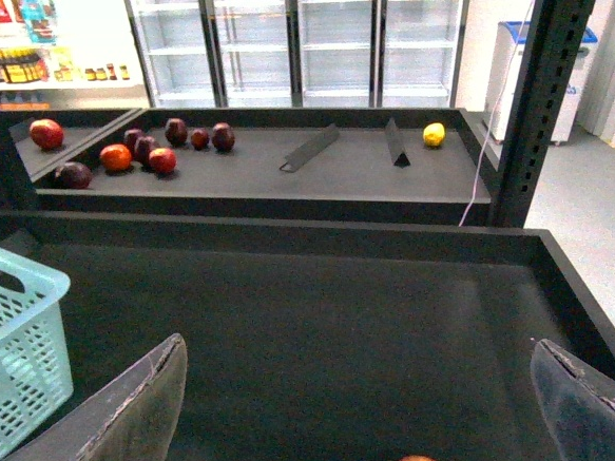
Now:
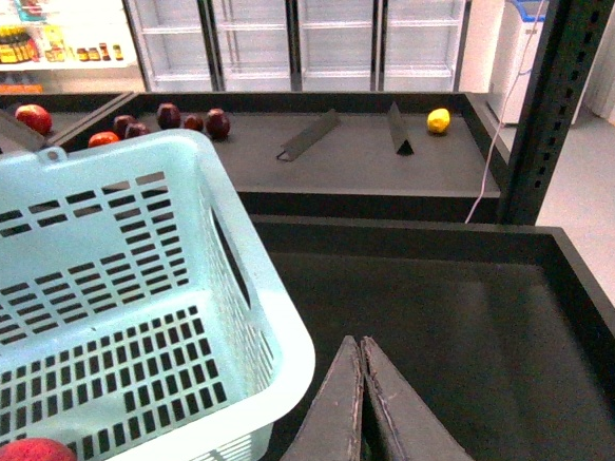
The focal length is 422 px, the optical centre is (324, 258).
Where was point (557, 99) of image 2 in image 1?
[540, 110]
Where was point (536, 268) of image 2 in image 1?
[525, 268]
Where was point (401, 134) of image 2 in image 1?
[398, 147]
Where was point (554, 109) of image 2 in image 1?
[537, 118]
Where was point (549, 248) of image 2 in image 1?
[536, 249]
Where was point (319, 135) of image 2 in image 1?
[320, 148]
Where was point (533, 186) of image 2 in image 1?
[520, 190]
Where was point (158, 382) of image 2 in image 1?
hidden
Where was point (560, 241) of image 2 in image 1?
[547, 242]
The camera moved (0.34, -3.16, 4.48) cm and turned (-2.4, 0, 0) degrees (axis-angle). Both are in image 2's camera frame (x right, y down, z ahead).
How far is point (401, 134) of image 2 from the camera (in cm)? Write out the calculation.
In image 1: (398, 147)
Lens distortion: small
Corrected for the turn = (398, 147) rotated by (2.4, 0, 0) degrees = (399, 128)
Parallax in y = 128 − 134 = -6 px, too small to triangulate
Depth by eye ≈ 124.8 cm
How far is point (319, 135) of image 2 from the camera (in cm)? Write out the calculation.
In image 1: (320, 148)
Lens distortion: small
Corrected for the turn = (320, 148) rotated by (2.4, 0, 0) degrees = (320, 129)
Parallax in y = 129 − 135 = -6 px, too small to triangulate
Depth by eye ≈ 130.9 cm
